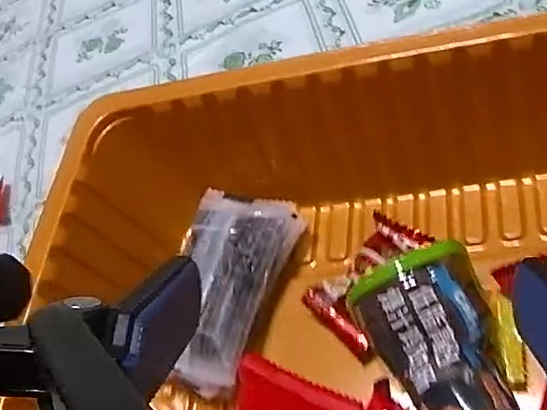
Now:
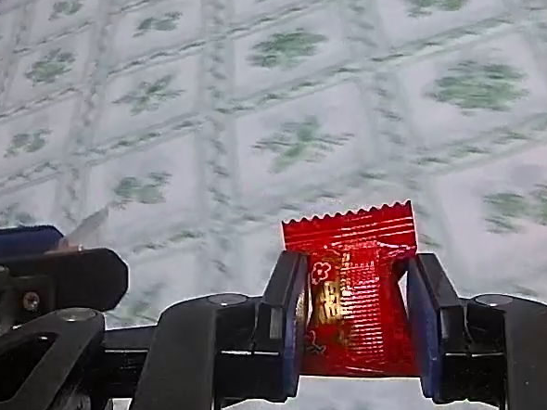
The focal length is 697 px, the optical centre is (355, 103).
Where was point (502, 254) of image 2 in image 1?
hidden
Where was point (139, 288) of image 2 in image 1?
out of view
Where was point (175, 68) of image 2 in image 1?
out of view
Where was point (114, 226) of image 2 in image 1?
out of view
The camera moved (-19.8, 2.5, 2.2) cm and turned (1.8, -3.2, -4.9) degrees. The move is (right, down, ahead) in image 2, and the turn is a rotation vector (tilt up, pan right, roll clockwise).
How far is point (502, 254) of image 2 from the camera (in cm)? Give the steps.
Match in image 1: hidden, so can't triangulate
Depth ≈ 29.8 cm
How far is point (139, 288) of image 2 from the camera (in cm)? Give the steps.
Match in image 1: out of view, so can't triangulate
Depth ≈ 33.8 cm
